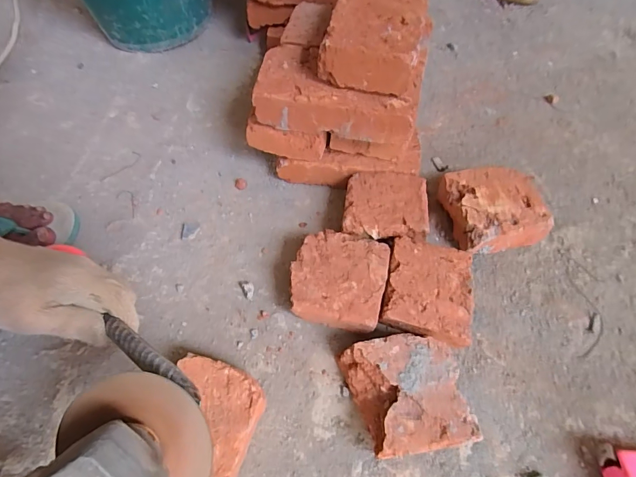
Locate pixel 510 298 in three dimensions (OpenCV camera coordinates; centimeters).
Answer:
(22.5, 7.1, 49.1)

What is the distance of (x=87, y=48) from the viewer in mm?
707

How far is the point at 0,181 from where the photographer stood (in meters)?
0.556

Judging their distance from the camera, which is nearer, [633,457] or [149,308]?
[633,457]

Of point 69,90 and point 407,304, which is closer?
point 407,304

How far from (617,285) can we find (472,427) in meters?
0.271

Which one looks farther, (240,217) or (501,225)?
(240,217)

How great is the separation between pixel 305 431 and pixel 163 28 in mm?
664

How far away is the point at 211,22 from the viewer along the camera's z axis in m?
0.732

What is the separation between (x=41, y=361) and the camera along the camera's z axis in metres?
0.426

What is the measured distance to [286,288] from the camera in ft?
1.616

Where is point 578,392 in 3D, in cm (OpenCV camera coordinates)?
(26.9, 15.9, 44.2)

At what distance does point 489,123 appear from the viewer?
626mm

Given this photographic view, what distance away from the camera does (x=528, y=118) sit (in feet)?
2.072

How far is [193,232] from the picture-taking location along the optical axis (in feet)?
1.711

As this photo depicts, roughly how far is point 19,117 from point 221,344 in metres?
0.533

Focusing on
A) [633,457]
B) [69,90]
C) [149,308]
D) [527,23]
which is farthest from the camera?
[527,23]

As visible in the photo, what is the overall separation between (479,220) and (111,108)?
0.576 m

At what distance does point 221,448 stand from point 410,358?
19.7 centimetres

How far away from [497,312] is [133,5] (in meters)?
0.696

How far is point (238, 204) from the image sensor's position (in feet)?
1.823

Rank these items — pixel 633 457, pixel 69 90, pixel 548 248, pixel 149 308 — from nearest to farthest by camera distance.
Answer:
1. pixel 633 457
2. pixel 149 308
3. pixel 548 248
4. pixel 69 90

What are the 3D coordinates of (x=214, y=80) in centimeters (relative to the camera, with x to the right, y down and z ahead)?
(-18.3, -27.9, 67.8)
